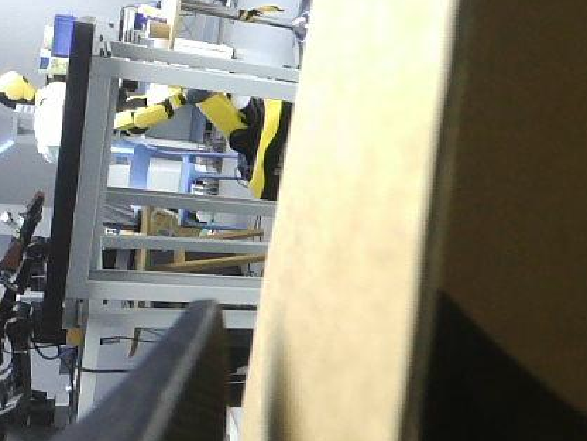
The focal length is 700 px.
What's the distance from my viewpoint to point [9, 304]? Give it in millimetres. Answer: 2091
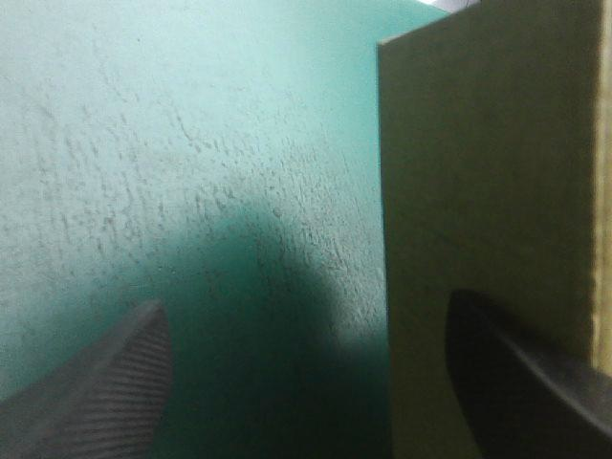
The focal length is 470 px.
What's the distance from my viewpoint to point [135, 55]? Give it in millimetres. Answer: 376
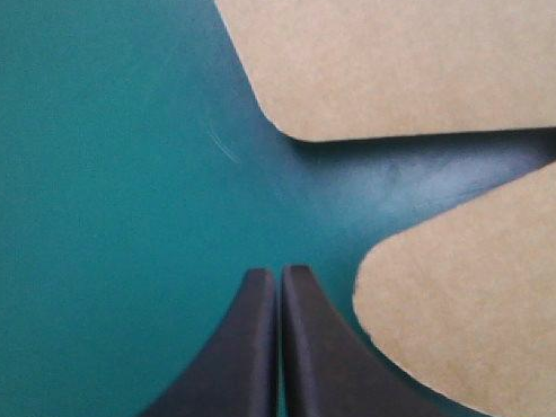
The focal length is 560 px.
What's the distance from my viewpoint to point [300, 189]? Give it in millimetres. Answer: 207
